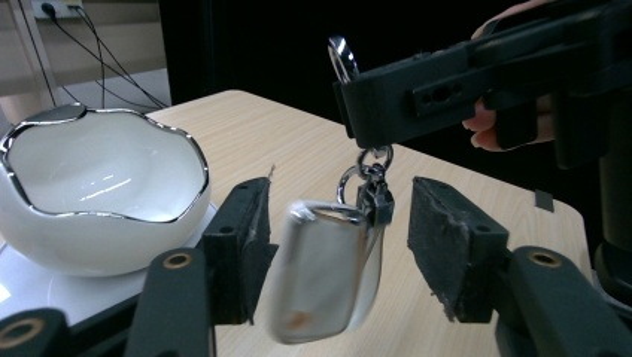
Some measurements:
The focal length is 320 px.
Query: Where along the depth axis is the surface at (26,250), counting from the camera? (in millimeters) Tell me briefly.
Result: Maybe 192 mm.
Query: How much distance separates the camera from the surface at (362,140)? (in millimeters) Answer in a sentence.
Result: The surface at (362,140) sits about 108 mm away.
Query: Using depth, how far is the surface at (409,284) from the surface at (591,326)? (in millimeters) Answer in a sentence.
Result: It comes to 243 mm.
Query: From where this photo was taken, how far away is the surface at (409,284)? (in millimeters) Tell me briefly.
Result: 280 mm, roughly.
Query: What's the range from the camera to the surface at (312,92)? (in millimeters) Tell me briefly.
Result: About 1207 mm from the camera.
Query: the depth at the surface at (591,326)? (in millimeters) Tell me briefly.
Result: Around 50 mm.
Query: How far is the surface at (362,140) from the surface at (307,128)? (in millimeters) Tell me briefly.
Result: Just about 413 mm.
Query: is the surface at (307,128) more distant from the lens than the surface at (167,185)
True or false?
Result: true
